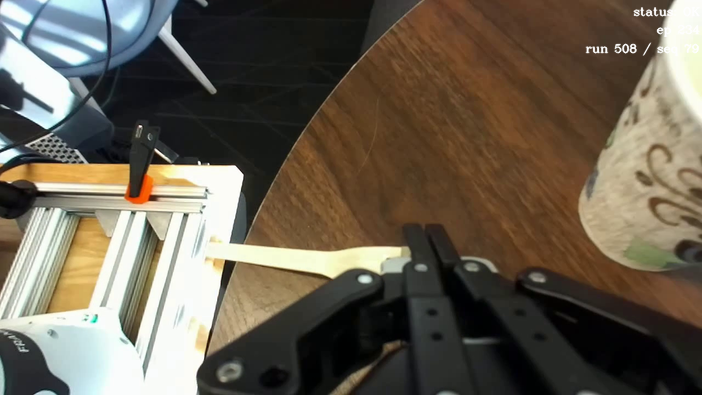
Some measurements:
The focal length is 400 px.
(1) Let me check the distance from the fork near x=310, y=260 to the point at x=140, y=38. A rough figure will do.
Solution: 55in
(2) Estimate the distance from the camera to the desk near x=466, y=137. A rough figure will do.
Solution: 9in
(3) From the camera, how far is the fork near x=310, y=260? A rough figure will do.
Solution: 9in
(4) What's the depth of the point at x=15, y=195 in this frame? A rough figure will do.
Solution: 21in
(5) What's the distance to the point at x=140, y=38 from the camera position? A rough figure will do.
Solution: 51in
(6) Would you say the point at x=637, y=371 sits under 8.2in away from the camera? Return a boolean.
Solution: True
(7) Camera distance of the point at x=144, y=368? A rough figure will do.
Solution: 17in
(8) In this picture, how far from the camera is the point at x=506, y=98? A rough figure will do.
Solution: 9in
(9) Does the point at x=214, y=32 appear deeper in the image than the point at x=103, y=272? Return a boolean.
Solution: True
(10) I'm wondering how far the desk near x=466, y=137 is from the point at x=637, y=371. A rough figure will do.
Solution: 6in
